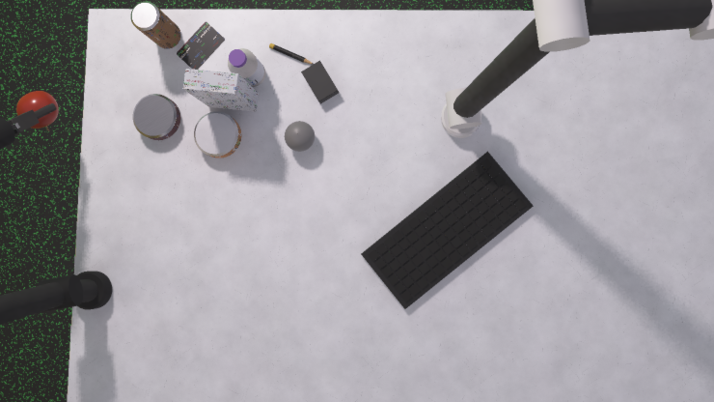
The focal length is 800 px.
How far does the camera sit from the can at (x=155, y=25)?
Roughly 4.7 ft.

camera to the card at (x=200, y=46) distance pls
Roughly 5.1 ft.

Depth of the ball at (x=299, y=136) from the viewer?
Roughly 4.8 ft.

Depth of the bottle at (x=246, y=66) from the viewer?
Roughly 4.7 ft.

Give the depth of the spot at (x=464, y=188) relative to the camera.
Roughly 4.8 ft.

depth of the spot at (x=254, y=77)
Roughly 4.8 ft.

From this vantage point, how far off is the spot at (x=199, y=127)?
Roughly 4.9 ft.

